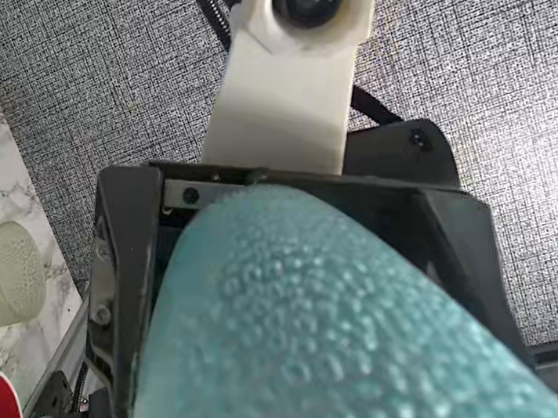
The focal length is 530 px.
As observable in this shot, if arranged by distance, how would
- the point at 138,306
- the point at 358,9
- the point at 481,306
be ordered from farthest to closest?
the point at 358,9 > the point at 481,306 > the point at 138,306

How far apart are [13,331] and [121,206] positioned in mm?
495

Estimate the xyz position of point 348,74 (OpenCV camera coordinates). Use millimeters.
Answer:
(20, -41, 181)

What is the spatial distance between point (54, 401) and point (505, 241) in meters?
0.62

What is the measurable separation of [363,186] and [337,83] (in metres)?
0.03

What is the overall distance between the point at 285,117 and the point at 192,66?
22.74 inches

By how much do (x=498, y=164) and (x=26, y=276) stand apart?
629mm

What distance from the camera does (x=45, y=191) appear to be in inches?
30.22

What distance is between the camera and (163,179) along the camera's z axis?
0.19 m

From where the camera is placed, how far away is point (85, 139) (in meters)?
0.75

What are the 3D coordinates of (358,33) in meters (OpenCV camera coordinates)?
(0.022, -0.050, 0.170)

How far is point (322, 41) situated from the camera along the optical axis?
0.562 ft

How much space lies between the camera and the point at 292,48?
0.562ft

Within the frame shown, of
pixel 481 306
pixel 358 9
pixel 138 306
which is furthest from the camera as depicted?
pixel 358 9

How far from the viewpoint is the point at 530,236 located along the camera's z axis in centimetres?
83.4

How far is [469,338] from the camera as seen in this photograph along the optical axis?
83 millimetres

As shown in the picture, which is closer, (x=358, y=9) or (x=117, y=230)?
(x=117, y=230)

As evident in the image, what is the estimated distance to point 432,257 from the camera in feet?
0.56

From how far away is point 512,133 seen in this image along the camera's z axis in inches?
31.03

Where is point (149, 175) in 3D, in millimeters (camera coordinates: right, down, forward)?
(-41, -10, 162)

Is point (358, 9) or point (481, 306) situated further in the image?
point (358, 9)
